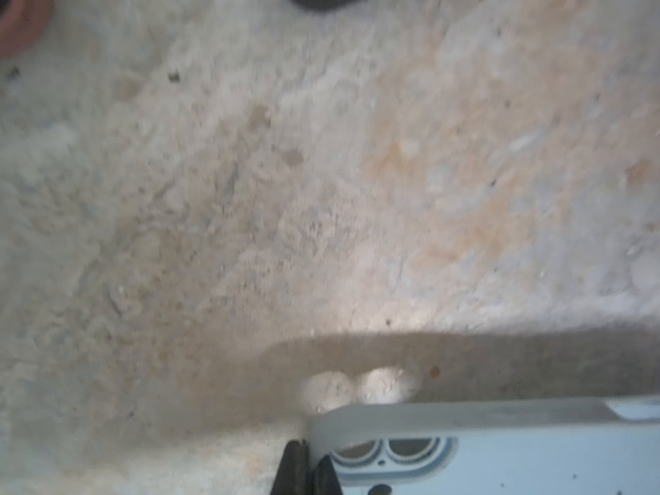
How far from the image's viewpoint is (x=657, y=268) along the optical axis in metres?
0.13

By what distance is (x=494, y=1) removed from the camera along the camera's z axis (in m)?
0.10

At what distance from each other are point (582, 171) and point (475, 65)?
0.05m

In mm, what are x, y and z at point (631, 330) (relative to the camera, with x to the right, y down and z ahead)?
(105, 28, 129)

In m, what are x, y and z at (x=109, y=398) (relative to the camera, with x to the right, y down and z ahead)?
(-0.068, 0.044, 0.095)

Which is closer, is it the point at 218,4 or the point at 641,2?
the point at 218,4

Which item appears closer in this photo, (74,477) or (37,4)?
(37,4)

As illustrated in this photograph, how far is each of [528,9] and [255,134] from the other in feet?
0.27

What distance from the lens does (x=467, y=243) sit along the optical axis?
0.11 metres

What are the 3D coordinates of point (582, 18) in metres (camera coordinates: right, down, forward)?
(0.070, -0.060, 0.107)

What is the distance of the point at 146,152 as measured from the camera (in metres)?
0.09

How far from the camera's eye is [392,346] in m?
0.11

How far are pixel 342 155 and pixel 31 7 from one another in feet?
0.26

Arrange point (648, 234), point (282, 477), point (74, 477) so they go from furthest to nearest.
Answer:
point (648, 234)
point (74, 477)
point (282, 477)

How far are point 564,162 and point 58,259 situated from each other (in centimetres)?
15.2

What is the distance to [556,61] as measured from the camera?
4.23 inches

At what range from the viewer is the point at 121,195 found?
3.46 inches

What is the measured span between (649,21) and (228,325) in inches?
5.85

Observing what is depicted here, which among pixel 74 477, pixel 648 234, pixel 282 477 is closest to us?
pixel 282 477

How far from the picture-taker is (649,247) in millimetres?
125

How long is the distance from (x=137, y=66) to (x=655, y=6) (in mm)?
146

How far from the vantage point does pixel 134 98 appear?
8.5cm

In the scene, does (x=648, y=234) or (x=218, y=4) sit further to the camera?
(x=648, y=234)
